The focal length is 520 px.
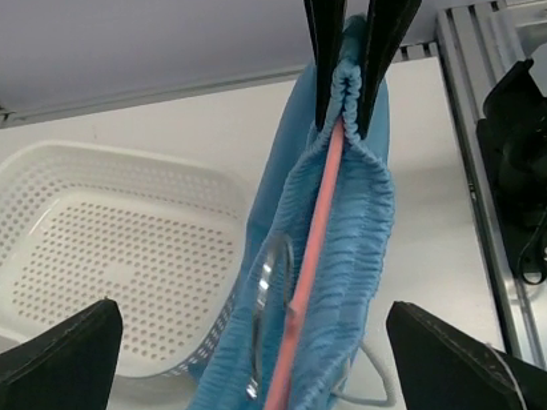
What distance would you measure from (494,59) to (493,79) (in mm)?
33

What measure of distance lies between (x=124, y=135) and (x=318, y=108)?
0.55 m

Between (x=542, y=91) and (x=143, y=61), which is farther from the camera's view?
(x=143, y=61)

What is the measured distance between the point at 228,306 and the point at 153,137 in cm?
34.1

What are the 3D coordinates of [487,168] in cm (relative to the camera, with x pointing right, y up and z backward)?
(23.7, 4.0, -58.2)

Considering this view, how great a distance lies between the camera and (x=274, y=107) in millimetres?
717

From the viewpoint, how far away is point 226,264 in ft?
1.92

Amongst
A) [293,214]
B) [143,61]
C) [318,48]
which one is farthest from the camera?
[143,61]

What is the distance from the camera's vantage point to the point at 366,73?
237 millimetres

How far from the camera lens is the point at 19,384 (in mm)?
85

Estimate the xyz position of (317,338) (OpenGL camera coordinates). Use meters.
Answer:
(0.020, -0.061, -0.234)

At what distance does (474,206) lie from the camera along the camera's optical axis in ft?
1.92

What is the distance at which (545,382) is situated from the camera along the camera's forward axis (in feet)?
0.29

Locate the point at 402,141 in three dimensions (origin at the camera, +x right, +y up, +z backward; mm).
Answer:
(155, 75, -638)

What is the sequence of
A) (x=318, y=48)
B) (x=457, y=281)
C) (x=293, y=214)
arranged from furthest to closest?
(x=457, y=281), (x=293, y=214), (x=318, y=48)

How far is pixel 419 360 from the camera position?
0.12 meters

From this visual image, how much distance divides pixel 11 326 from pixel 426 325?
54.9cm

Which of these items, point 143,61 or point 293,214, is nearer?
point 293,214

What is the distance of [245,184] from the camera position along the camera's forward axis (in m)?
0.54

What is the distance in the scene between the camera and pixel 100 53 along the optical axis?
31.42 inches

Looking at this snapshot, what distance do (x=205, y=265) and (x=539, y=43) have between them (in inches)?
20.13

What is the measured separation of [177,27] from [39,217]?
330 mm

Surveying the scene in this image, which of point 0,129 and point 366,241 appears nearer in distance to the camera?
point 366,241
